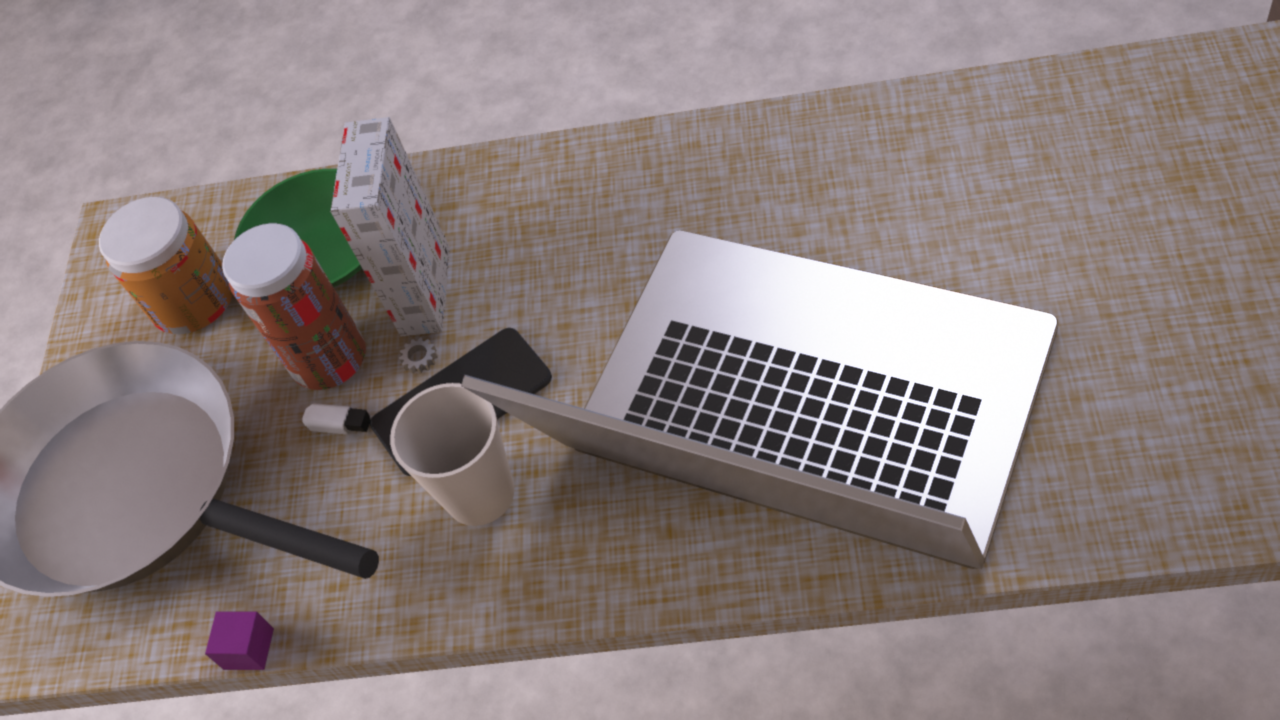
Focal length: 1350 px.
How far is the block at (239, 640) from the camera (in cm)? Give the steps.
Physical span ≈ 4.5 cm
Opposite edges: (208, 640), (270, 640)
Span in the image = 270 − 208 = 62 px
Depth = focal length × physical span / span in the image = 1350 × 4.5 / 62 = 98.0 cm
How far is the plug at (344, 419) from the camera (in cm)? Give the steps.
Physical span ≈ 5.8 cm
Opposite edges: (303, 416), (369, 422)
Span in the image = √((369 − 303)² + (422 − 416)²) = 66 px
Depth = focal length × physical span / span in the image = 1350 × 5.8 / 66 = 118.6 cm
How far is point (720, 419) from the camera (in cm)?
107.3
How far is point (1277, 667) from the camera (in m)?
1.602
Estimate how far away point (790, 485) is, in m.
0.839
